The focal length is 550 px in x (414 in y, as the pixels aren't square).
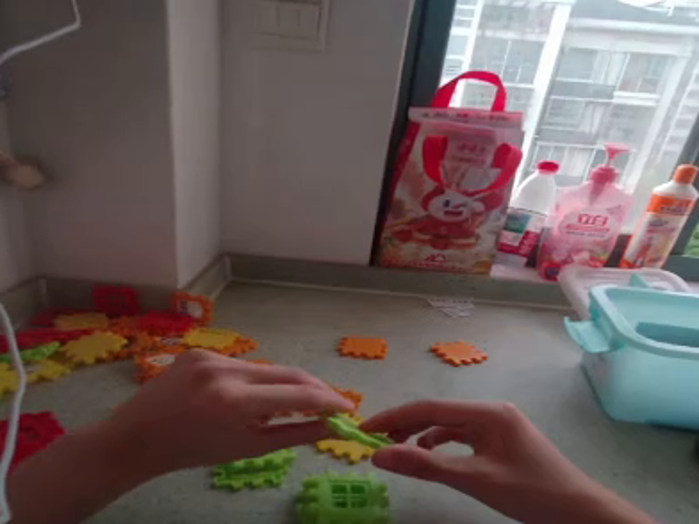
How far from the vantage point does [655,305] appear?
1.949 ft

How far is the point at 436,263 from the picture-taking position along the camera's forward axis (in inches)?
31.24

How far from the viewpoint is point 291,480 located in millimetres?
392

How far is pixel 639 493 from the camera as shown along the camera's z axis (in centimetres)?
40.9

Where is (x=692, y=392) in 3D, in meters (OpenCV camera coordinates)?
(0.298, 0.151, 0.469)

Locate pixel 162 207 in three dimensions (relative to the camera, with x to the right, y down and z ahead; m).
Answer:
(-0.204, -0.077, 0.605)

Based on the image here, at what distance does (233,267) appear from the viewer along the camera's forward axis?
0.816 metres

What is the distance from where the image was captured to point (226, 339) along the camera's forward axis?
605 mm

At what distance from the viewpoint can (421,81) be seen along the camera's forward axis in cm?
77.7

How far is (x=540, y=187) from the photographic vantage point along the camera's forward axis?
34.01 inches

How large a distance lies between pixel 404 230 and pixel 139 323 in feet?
1.240

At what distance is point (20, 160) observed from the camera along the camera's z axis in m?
0.589

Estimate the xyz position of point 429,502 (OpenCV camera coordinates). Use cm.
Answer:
(5.7, 22.8, 38.2)

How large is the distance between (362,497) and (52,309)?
1.591 ft
